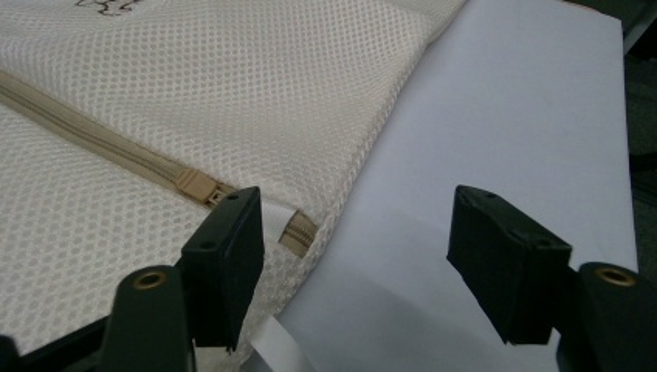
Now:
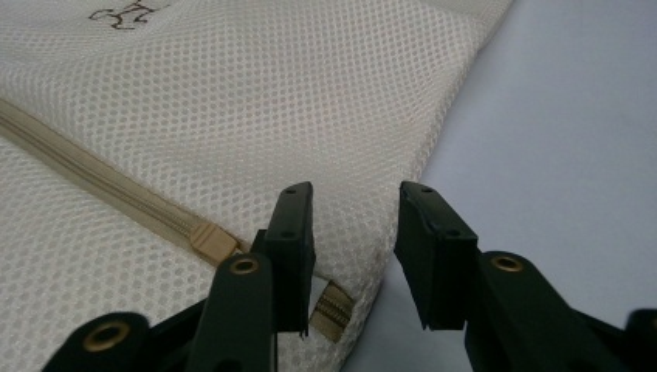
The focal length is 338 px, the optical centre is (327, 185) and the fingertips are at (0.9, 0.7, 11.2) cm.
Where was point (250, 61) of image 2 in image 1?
[228, 42]
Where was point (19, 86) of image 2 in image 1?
[14, 55]
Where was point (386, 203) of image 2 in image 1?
[345, 155]
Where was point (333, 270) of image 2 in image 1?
[299, 201]
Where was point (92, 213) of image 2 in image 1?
[86, 162]
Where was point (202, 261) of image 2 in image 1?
[186, 199]
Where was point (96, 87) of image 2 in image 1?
[88, 57]
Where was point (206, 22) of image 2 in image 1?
[189, 8]
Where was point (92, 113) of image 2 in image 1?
[84, 80]
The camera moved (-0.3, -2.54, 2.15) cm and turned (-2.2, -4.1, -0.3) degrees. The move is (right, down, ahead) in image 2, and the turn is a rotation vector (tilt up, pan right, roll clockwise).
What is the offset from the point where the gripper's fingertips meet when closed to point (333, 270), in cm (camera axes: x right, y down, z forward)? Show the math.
Match in image 1: (299, 201)
Lens distortion: small
Without the rotation = (299, 201) rotated by (2.2, 4.1, 0.3) degrees = (323, 188)
Disparity in y = 188 - 270 = -82 px
Pixels from centre = 188 - 185 = 3 px
Depth = (focal length * move down - pixels from centre * move ahead) / disparity = (338 * (-2.54) - 3 * 2.15) / (-82) = (-858.52 - 6.45) / (-82) = -864.97 / (-82) = 10.5 cm
Right of the camera = (x - centre x) * depth / focal length = (333 - 327) * 10.5 / 338 = 0.2 cm
Down from the camera = (y - centre y) * depth / focal length = (270 - 185) * 10.5 / 338 = 2.6 cm
From the fingertips = (right, down, depth) - fingertips = (0.2, 2.6, 10.5) - (0.9, 0.7, 11.2) = (-0.7, 1.9, -0.7) cm
Would closing now pinch that exact spot? maybe
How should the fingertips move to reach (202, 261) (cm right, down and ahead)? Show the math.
Match in image 1: (186, 199)
Lens distortion: small
Without the rotation = (186, 199) rotated by (2.2, 4.1, 0.3) degrees = (214, 185)
Disparity in y = 185 - 261 = -76 px
Pixels from centre = 185 - 185 = 0 px
Depth = (focal length * move down - pixels from centre * move ahead) / disparity = (338 * (-2.54) - 0 * 2.15) / (-76) = (-858.52 - 0) / (-76) = -858.52 / (-76) = 11.3 cm
Right of the camera = (x - centre x) * depth / focal length = (202 - 327) * 11.3 / 338 = -4.2 cm
Down from the camera = (y - centre y) * depth / focal length = (261 - 185) * 11.3 / 338 = 2.5 cm
From the fingertips = (right, down, depth) - fingertips = (-4.2, 2.5, 11.3) - (0.9, 0.7, 11.2) = (-5.1, 1.8, 0.1) cm
Would closing now pinch that exact spot? no
